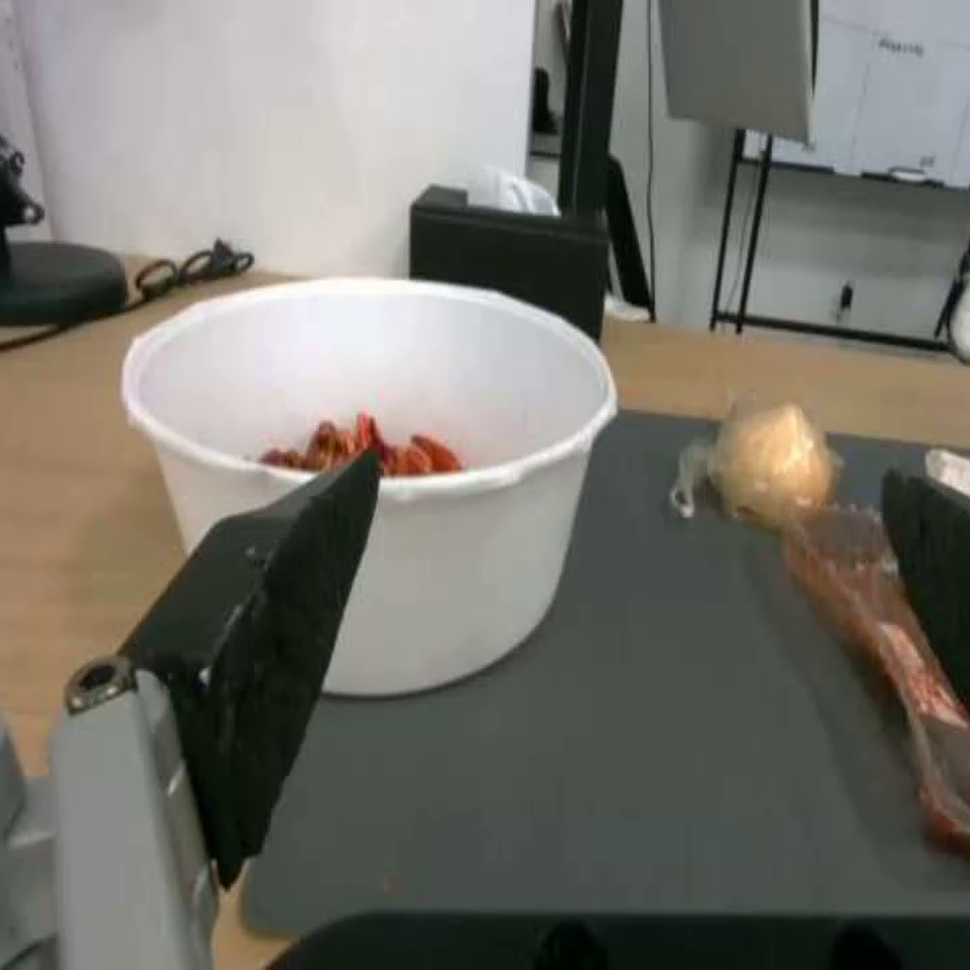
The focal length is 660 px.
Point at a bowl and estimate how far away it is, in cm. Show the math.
Position in the image: (235, 379)
Opposite edges: (355, 279), (402, 691)
Span in the image = sqrt((402 - 355)^2 + (691 - 279)^2) = 415 px
Physical span ≈ 22.3 cm
Depth = focal length * physical span / span in the image = 660 * 22.3 / 415 = 35.5 cm
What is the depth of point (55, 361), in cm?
51.5
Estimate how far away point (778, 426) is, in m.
0.451
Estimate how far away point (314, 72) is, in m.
0.710
